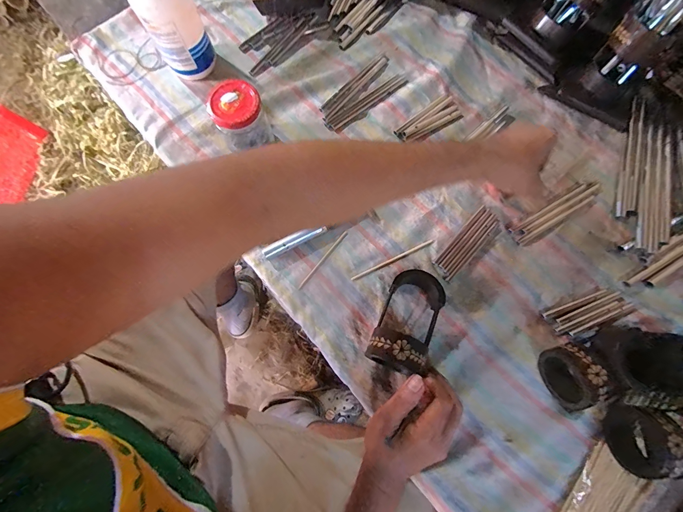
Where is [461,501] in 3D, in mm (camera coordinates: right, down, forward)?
(138, 281, 368)

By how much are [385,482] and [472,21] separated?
0.666 meters

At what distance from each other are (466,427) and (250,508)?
296 mm

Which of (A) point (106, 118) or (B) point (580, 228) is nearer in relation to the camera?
(B) point (580, 228)

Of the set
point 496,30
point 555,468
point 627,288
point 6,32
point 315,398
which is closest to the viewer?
point 555,468

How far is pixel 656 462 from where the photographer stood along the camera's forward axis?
323mm

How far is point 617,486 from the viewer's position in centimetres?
35.5

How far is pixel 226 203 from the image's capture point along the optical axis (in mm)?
241

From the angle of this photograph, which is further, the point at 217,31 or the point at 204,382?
the point at 217,31

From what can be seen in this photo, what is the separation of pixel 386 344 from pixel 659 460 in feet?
0.953

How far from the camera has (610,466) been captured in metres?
0.361

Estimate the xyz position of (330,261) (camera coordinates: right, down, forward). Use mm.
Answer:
(-15, 8, 441)

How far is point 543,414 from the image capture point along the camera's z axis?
38.5 cm

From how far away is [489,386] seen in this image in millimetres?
400

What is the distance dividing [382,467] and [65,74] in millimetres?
1264

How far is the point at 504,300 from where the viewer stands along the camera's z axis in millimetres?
415

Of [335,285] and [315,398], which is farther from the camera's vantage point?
[315,398]

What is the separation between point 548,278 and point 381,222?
23.2 cm

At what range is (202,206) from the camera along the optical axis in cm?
22.9

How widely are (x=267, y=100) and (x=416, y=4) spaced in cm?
30.1

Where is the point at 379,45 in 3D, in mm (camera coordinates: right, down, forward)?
(61, -339, 517)

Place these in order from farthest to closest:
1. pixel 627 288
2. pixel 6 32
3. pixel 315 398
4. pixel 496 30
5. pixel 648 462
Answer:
1. pixel 6 32
2. pixel 315 398
3. pixel 496 30
4. pixel 627 288
5. pixel 648 462

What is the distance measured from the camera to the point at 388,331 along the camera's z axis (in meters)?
0.361
